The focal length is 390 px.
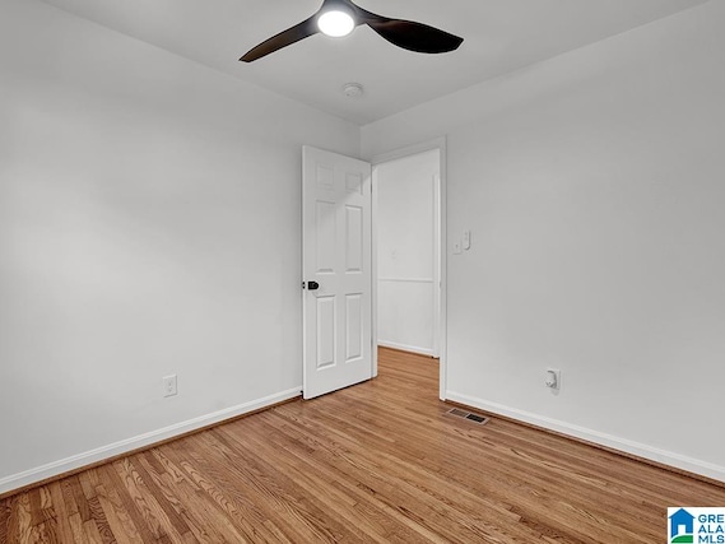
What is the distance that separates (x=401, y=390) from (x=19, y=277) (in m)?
2.74

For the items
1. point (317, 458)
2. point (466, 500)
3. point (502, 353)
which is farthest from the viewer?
point (502, 353)

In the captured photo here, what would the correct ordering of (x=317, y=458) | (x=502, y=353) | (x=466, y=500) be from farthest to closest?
(x=502, y=353), (x=317, y=458), (x=466, y=500)

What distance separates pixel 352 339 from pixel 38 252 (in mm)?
2309

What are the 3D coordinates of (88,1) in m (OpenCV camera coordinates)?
(-1.39, -1.37, 1.93)

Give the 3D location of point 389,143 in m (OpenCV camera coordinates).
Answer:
(0.24, -1.15, 3.44)

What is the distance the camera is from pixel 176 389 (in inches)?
97.2

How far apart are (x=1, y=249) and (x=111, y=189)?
1.92 feet

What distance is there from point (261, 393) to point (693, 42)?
339cm

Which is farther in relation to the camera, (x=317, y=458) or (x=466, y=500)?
(x=317, y=458)

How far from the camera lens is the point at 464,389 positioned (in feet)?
9.85

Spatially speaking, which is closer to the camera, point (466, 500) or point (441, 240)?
point (466, 500)

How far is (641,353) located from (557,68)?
182cm

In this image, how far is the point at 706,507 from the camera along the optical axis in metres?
1.79

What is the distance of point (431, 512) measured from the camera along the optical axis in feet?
5.68

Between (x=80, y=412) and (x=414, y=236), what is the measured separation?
3.73m

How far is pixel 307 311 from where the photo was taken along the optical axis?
3.09 metres

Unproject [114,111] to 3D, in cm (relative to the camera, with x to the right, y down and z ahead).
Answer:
(-142, -92, 218)

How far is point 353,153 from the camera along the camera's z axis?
143 inches

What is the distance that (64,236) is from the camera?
2008 mm

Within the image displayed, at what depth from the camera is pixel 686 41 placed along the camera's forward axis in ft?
6.74

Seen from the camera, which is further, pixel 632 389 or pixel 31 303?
pixel 632 389

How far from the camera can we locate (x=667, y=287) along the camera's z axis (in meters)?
2.13
